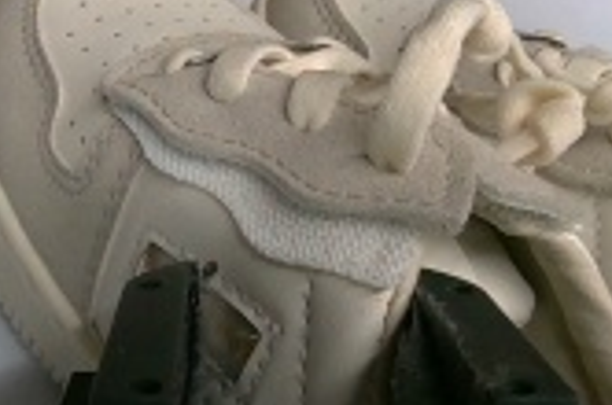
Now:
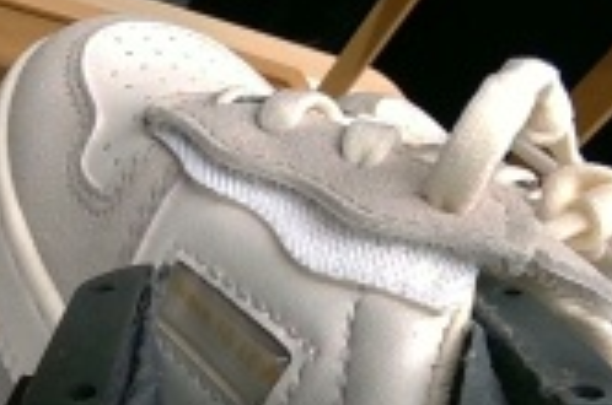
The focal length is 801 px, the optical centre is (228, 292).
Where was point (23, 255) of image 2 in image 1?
moved
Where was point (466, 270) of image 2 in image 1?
moved
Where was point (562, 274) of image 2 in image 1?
moved
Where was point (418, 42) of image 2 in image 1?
out of view
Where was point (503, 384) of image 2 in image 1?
on the gripper
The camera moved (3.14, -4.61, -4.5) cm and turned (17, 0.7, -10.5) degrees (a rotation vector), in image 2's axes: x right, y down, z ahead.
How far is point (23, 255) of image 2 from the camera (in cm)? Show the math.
Same point in image 1: it moved, so can't triangulate
Estimated depth ≈ 12.5 cm
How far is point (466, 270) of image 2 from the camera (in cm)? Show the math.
Same point in image 1: it moved, so can't triangulate
Estimated depth ≈ 9.7 cm
